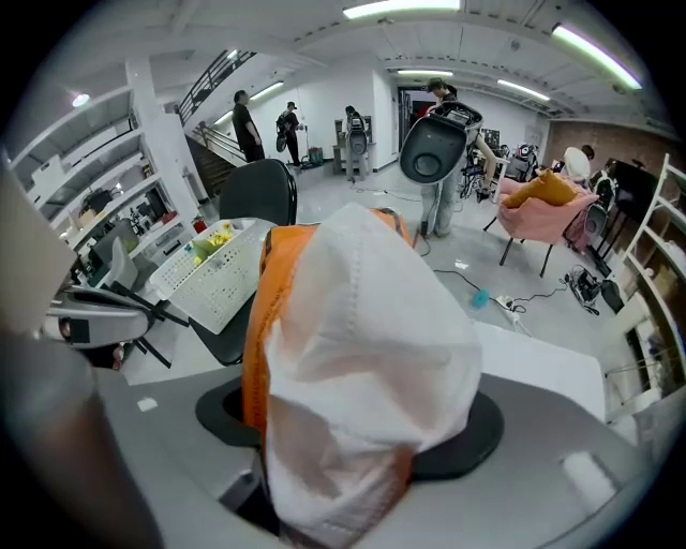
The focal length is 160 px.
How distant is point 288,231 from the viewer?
0.326 feet

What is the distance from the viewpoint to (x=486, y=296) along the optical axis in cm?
81.9

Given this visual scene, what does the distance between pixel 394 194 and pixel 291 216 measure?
92.16 inches

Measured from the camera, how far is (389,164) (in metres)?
4.045

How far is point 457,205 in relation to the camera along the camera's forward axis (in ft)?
6.161

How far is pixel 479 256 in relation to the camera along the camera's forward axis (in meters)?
1.137

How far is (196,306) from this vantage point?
0.342m

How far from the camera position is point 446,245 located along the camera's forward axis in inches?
50.30

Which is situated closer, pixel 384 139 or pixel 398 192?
pixel 398 192

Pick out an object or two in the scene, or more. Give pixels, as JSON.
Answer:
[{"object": "orange tissue pack", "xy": [257, 321]}]

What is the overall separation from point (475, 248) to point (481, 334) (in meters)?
1.292

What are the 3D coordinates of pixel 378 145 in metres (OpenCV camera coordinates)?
(0.807, -3.106, 3.060)

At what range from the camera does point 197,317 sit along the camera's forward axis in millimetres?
351

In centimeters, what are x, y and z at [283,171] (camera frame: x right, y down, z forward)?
(-15.8, -28.5, 36.2)

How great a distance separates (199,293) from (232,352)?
18.9cm

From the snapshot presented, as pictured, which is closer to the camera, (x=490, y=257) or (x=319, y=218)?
(x=490, y=257)

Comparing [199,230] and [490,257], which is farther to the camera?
[199,230]

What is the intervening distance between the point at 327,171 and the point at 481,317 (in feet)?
13.088
